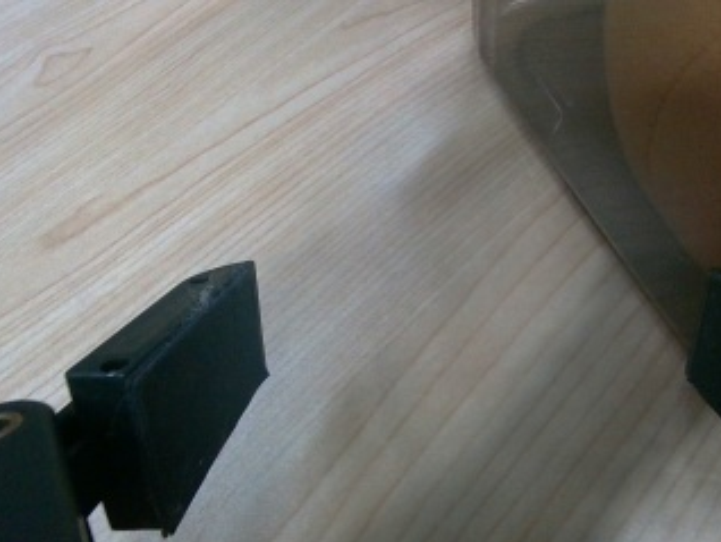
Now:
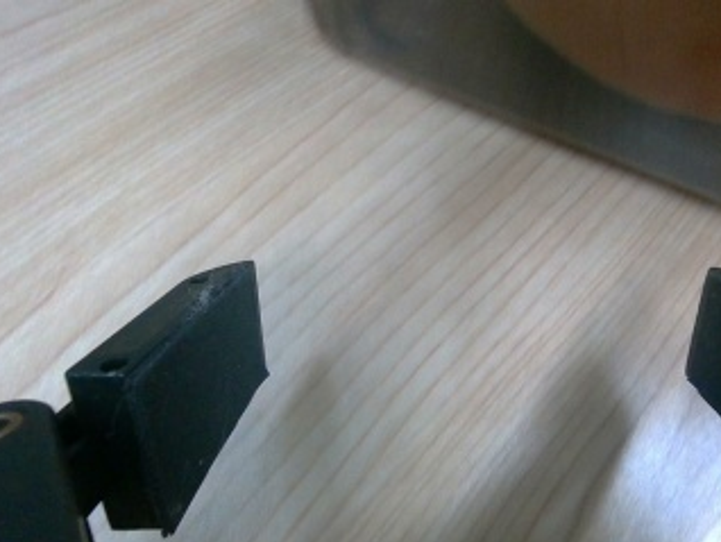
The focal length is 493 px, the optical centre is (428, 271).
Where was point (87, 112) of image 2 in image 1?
hidden
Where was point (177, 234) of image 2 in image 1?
[321, 453]
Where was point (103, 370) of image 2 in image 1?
on the gripper
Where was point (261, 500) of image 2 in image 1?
out of view
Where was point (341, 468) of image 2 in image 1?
out of view
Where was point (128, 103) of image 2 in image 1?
hidden
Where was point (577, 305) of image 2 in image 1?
out of view
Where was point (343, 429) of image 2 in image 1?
out of view
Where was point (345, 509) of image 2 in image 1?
out of view
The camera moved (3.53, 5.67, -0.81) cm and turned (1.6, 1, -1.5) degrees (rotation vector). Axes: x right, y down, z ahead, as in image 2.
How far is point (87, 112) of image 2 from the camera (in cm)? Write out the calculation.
Match in image 1: hidden, so can't triangulate
Estimated depth ≈ 14.1 cm
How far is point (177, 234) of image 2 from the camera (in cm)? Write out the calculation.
Match in image 1: (321, 453)
Lens distortion: small
Without the rotation = (321, 453) rotated by (-1.6, -1, 1.5) degrees = (306, 467)
Shift in y = 467 - 234 = 233 px
Pixels from centre = 467 - 271 = 196 px
Depth = (focal length * move down - pixels from centre * move ahead) / shift = (493 * 5.67 - 196 * (-0.81)) / 233 = (2795.31 - (-158.76)) / 233 = 2954.07 / 233 = 12.7 cm
